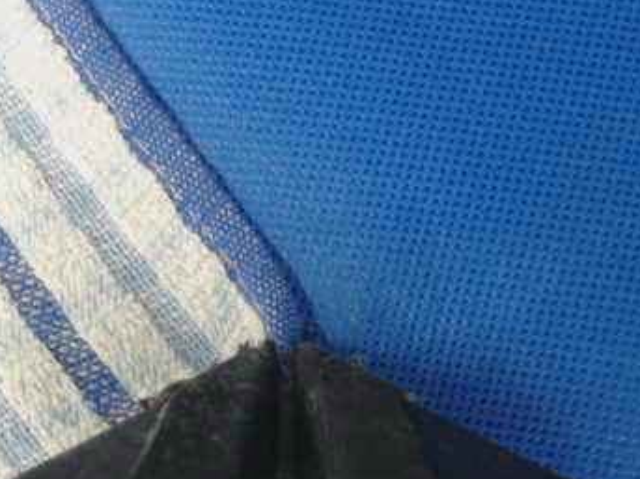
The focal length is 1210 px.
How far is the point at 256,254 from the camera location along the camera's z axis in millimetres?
177

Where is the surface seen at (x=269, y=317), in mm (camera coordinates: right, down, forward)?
(-7, 11, 175)

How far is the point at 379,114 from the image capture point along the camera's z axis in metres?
0.177

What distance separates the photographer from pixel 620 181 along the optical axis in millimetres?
175

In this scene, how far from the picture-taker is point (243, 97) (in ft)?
0.587

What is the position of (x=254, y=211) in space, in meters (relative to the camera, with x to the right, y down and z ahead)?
(-0.010, -0.004, 0.178)

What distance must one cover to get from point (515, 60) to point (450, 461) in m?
0.089

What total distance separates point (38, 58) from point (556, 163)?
3.10 inches

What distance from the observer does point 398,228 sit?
0.174 m

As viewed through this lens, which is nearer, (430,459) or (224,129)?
(430,459)

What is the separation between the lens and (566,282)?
0.173 metres

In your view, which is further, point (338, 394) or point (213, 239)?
point (213, 239)

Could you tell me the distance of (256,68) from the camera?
17.9 centimetres

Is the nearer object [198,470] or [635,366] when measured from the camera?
[198,470]

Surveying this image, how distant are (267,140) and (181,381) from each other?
1.48 inches

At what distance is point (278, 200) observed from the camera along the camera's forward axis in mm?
177

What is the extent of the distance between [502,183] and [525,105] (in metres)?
0.012

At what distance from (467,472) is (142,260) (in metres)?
0.088

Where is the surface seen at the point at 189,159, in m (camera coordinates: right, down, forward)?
(-0.020, -0.012, 0.180)

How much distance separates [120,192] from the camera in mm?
179

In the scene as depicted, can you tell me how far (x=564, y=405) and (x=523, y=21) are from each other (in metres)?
0.056
